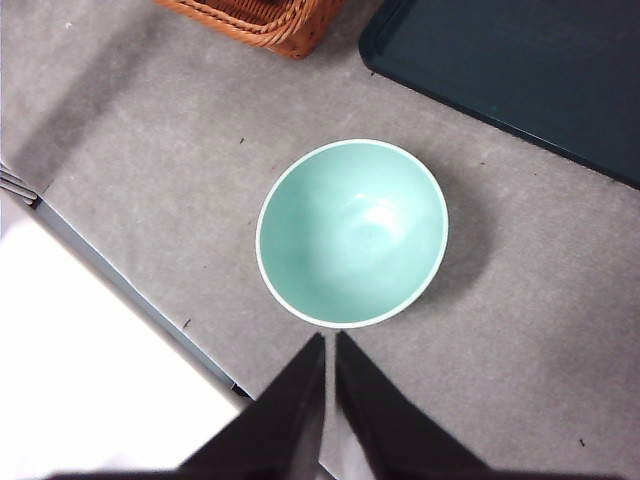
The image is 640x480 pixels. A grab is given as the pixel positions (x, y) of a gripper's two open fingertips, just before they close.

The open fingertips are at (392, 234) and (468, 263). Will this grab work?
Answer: Yes

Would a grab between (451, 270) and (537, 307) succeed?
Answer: No

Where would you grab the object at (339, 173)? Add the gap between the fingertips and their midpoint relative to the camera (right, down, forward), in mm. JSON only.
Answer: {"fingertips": [[248, 233], [358, 223]], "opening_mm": 84, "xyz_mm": [-19, -7, 323]}

